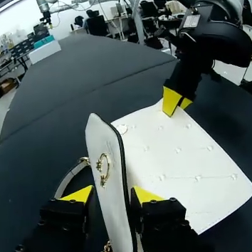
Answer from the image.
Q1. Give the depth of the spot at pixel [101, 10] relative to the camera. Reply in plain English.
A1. The image puts the spot at pixel [101, 10] at a depth of 3880 mm.

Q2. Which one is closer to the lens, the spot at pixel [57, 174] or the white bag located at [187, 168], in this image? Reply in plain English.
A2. In the comparison between the spot at pixel [57, 174] and the white bag located at [187, 168], the closer to the camera is the white bag located at [187, 168].

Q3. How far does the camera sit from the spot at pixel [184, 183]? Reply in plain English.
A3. In this image, the depth of the spot at pixel [184, 183] is roughly 141 mm.

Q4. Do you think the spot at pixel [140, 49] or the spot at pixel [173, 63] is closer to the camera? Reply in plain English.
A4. Between the spot at pixel [140, 49] and the spot at pixel [173, 63], the one more in the foreground is the spot at pixel [173, 63].

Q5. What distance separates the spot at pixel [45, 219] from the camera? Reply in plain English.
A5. The distance from the camera to the spot at pixel [45, 219] comes out to 66 mm.

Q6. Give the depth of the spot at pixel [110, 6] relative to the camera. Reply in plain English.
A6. The spot at pixel [110, 6] lies at roughly 3975 mm from the camera.

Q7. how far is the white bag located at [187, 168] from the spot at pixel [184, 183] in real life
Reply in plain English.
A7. Measured in 3D, the distance from the spot at pixel [184, 183] to the white bag located at [187, 168] is 18 mm.

